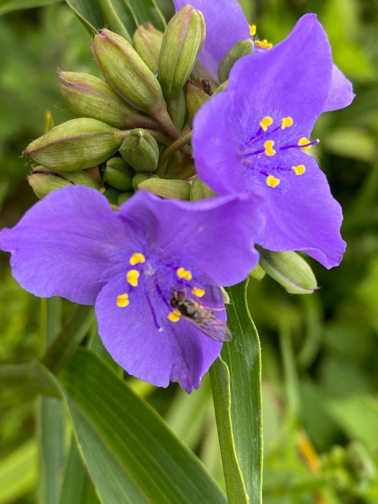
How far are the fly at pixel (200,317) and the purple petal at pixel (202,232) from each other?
10 millimeters.
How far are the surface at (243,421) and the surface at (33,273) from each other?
30 millimeters.
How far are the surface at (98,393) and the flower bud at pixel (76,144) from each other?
39 millimeters.
